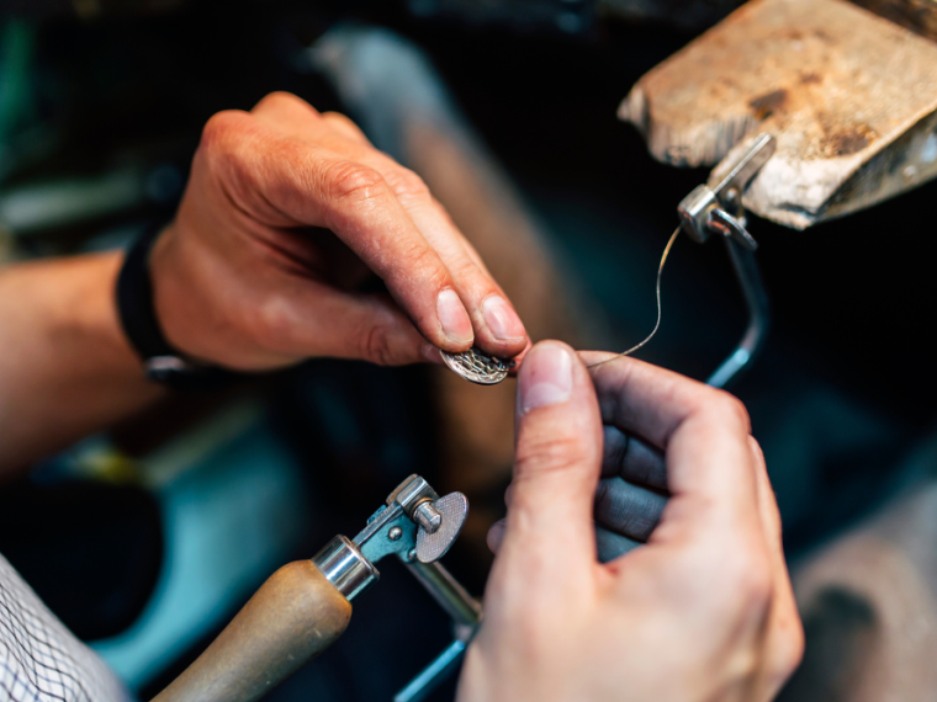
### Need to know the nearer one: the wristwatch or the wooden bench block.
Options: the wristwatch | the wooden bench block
the wooden bench block

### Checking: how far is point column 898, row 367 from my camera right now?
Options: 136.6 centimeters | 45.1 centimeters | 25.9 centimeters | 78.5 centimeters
45.1 centimeters

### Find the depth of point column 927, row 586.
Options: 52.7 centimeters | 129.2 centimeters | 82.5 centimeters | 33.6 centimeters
33.6 centimeters

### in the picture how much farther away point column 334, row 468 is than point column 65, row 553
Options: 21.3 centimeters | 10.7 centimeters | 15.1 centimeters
15.1 centimeters

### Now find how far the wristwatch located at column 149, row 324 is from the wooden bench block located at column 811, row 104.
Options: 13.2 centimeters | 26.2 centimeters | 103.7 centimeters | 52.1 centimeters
26.2 centimeters

